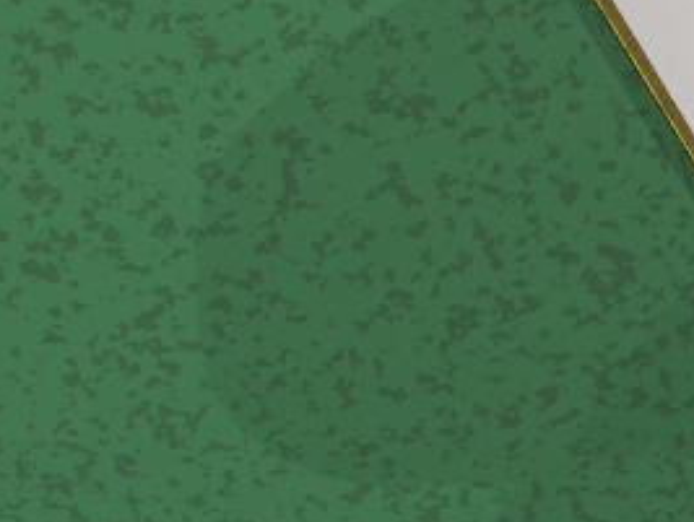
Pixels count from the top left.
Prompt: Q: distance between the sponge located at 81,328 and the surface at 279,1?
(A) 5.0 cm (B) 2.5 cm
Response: (B) 2.5 cm

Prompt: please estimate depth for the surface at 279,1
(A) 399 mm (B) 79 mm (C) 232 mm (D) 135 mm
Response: (B) 79 mm

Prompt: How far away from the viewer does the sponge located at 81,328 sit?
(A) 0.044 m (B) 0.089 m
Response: (B) 0.089 m

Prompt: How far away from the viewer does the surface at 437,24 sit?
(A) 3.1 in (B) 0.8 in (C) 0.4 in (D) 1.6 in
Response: (A) 3.1 in

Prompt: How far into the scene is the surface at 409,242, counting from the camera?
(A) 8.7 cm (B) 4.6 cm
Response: (A) 8.7 cm

